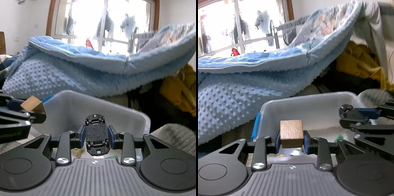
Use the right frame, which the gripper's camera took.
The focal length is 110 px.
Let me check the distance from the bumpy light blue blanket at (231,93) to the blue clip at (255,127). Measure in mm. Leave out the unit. 151
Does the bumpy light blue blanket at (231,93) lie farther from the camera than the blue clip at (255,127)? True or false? True.
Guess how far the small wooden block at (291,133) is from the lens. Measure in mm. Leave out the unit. 130
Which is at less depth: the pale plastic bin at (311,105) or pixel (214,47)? pale plastic bin at (311,105)
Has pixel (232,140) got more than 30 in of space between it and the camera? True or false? False.
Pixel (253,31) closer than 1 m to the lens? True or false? False.
